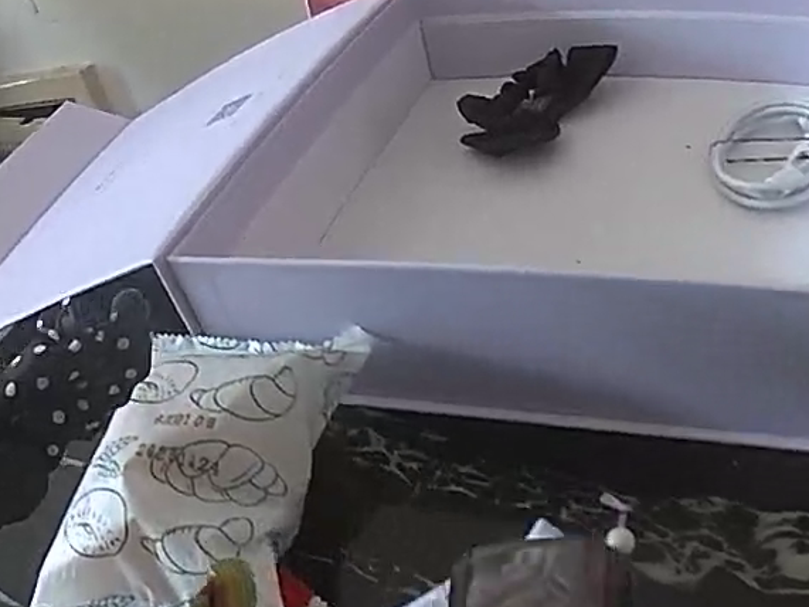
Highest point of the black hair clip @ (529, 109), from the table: 0.026 m
